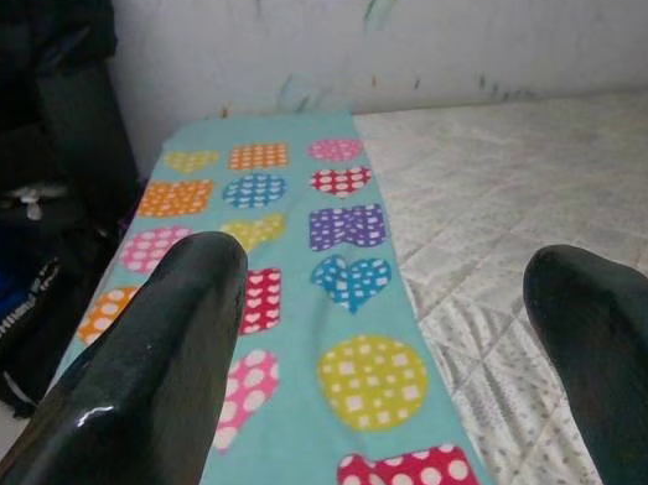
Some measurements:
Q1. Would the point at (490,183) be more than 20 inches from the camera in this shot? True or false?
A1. true

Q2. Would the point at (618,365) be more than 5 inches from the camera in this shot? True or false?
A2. false

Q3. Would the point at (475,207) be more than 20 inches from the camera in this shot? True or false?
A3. true

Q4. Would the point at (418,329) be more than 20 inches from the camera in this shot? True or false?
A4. true

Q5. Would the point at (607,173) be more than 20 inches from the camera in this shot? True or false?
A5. true

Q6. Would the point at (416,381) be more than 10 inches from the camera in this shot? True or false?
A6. true

